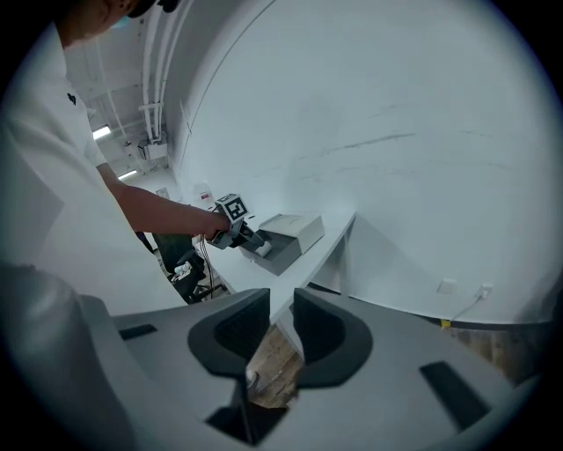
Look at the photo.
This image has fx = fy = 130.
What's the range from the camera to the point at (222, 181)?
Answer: 129.7 centimetres
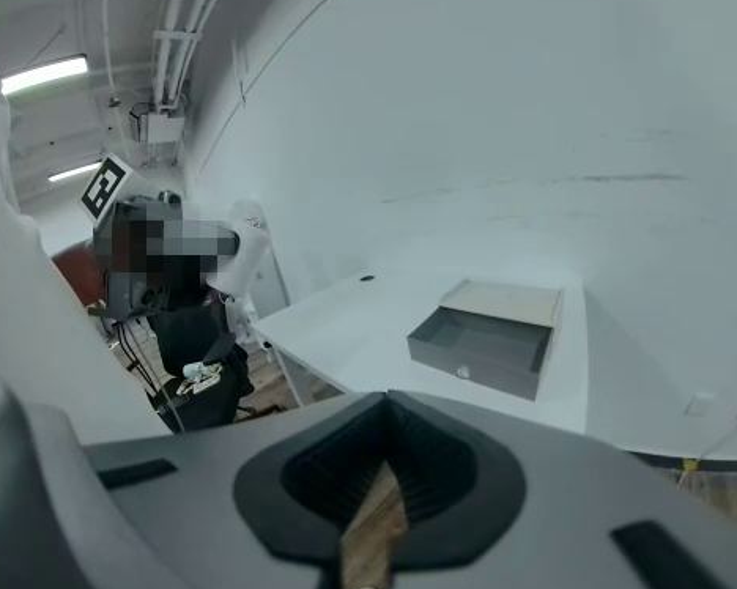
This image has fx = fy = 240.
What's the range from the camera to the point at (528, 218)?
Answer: 54.2 centimetres
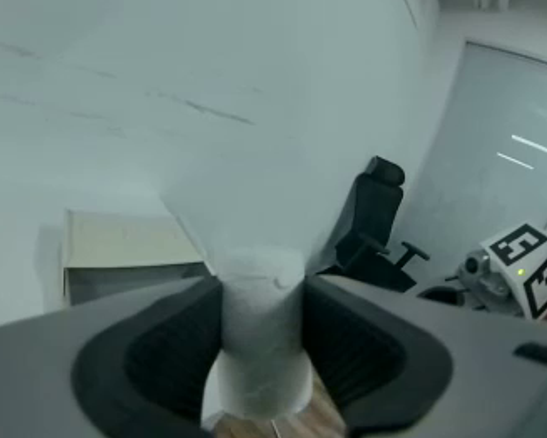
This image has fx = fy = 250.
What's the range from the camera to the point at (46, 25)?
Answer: 26.8 centimetres
